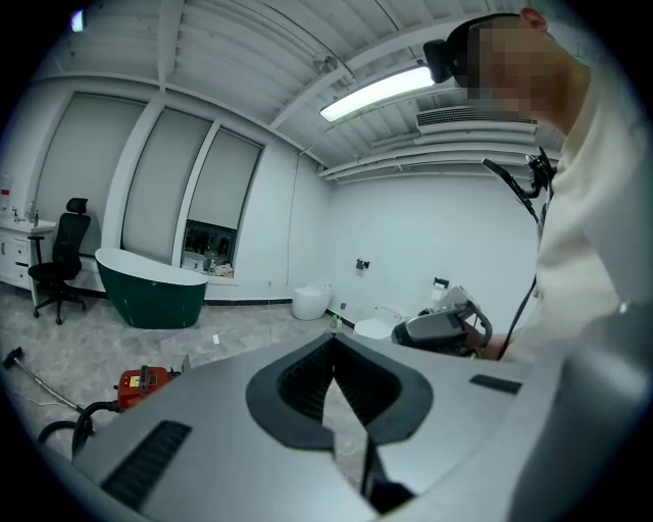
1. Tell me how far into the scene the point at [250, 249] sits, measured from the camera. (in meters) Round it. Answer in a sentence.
The distance from the camera to the point at [250, 249] is 2.2 meters.
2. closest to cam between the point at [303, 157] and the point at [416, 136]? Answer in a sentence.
Between the point at [416, 136] and the point at [303, 157], the nearer to the camera turns out to be the point at [416, 136].
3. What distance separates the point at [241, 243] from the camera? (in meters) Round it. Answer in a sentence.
Looking through the camera, the point at [241, 243] is about 2.1 meters away.
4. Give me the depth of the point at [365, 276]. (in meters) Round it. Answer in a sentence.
The point at [365, 276] has a depth from the camera of 2.3 meters.
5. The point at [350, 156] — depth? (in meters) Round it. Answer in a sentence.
The camera sees the point at [350, 156] at a depth of 2.5 meters.
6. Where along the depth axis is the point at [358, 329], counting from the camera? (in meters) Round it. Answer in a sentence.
From where the picture was taken, the point at [358, 329] is about 1.4 meters away.
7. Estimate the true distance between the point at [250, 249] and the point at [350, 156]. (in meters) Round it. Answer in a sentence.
distance from the point at [250, 249] to the point at [350, 156] is roughly 2.3 meters
